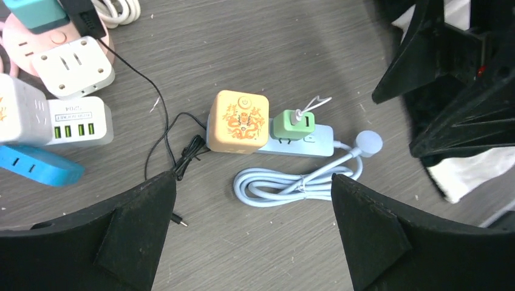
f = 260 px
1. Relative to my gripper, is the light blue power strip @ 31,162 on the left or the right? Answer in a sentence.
Compared with the jaws, the light blue power strip @ 31,162 is off to the left.
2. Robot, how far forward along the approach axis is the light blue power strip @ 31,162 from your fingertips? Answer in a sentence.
The forward distance from the fingertips along the approach axis to the light blue power strip @ 31,162 is 2 in.
